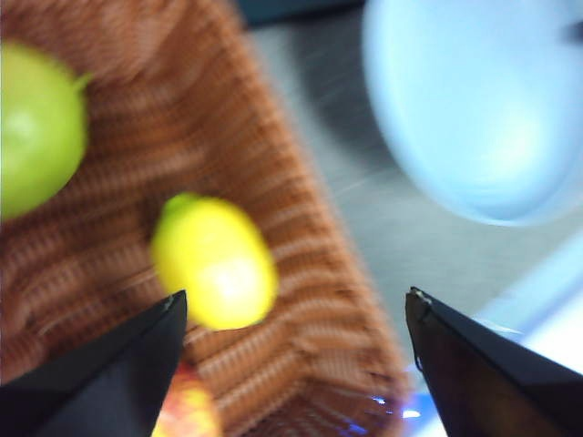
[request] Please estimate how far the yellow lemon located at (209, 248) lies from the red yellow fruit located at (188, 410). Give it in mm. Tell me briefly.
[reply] Estimated: 73 mm.
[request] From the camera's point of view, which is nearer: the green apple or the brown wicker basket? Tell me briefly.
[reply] The green apple.
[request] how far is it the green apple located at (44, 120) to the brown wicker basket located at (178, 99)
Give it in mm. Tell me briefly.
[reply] Best guess: 99 mm.
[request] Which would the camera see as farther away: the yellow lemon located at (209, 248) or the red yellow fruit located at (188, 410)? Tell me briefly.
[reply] I think the yellow lemon.
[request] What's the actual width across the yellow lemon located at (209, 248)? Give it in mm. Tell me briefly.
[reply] Roughly 56 mm.
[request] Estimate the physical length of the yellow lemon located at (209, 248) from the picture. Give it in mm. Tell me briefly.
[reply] I make the yellow lemon located at (209, 248) about 79 mm.
